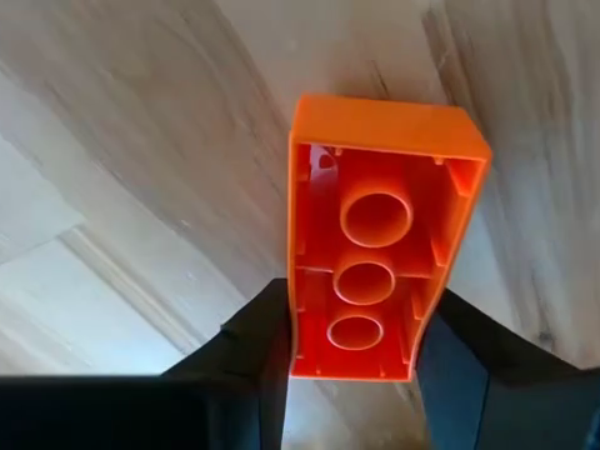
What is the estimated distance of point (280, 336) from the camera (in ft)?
0.259

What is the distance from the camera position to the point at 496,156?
0.092m

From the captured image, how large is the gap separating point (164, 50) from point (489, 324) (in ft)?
0.274

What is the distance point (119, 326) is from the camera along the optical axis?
129mm

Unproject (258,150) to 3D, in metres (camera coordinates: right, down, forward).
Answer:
(-0.009, -0.017, 0.093)

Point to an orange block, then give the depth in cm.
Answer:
(380, 238), 7.6 cm

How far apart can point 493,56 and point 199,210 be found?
0.245 ft

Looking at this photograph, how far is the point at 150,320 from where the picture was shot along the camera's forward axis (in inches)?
5.01

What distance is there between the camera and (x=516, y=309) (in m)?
0.120

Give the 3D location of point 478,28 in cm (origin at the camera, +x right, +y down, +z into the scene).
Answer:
(3.5, -3.8, 7.7)

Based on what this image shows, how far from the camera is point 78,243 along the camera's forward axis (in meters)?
0.110

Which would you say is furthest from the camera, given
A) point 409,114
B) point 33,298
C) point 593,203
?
point 33,298

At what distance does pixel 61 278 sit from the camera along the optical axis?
0.118 meters

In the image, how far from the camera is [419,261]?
8.1 cm

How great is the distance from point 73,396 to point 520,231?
0.105 meters

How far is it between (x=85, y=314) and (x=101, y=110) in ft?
0.225

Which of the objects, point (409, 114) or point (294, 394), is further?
point (294, 394)

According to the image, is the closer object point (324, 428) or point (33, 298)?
point (33, 298)
